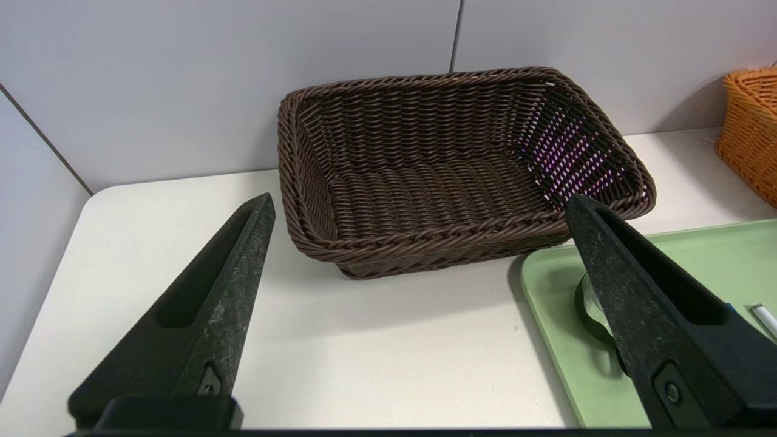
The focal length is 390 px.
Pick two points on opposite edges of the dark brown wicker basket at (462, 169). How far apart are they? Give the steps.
Physical span ≈ 30.0 cm
Edge pixels: (281, 190), (626, 142)
Span in pixels = sqrt((626 - 281)^2 + (190 - 142)^2) = 348 px
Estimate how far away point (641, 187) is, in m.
0.312
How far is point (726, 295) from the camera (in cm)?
35.9
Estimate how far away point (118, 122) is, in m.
0.379
